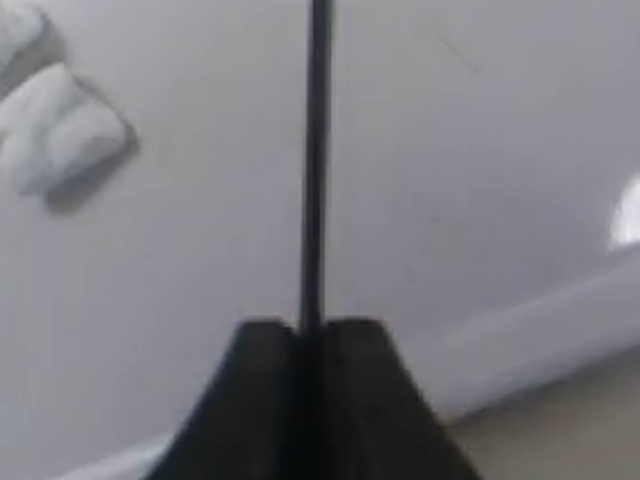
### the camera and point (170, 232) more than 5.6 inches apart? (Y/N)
Y

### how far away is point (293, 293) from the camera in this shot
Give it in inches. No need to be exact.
11

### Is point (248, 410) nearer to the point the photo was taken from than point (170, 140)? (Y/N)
Y

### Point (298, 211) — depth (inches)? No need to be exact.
11

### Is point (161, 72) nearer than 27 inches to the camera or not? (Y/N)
Y

